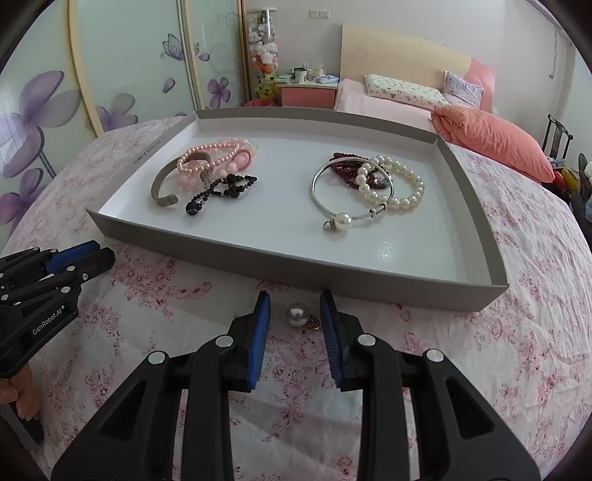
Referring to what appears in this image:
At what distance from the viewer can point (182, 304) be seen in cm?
12.7

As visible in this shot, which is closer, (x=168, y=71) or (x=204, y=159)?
(x=204, y=159)

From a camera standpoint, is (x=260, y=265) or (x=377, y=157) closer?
(x=260, y=265)

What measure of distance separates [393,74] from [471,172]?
188.3cm

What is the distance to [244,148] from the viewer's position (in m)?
0.217

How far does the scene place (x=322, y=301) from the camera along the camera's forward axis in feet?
0.359

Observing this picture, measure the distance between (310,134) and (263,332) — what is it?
23.1 centimetres

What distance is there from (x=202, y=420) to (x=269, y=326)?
0.079 metres

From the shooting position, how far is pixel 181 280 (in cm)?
13.8

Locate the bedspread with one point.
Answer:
(518, 296)

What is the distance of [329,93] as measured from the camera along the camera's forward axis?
1.503m

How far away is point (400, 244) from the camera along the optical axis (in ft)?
0.498

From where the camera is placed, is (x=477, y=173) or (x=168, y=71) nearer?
(x=477, y=173)

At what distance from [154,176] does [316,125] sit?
197 mm

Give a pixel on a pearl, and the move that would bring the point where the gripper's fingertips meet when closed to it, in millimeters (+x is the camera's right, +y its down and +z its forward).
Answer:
[297, 313], offset (0, 2, -14)

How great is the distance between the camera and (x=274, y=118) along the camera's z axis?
25.3cm

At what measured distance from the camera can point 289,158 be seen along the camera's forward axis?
0.221 metres

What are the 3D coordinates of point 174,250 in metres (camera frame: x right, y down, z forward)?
(-0.079, 0.007, 0.135)

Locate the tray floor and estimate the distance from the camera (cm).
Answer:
(387,252), 14.8 cm

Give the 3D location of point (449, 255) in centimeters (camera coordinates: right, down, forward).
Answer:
(11.7, 1.1, 14.4)
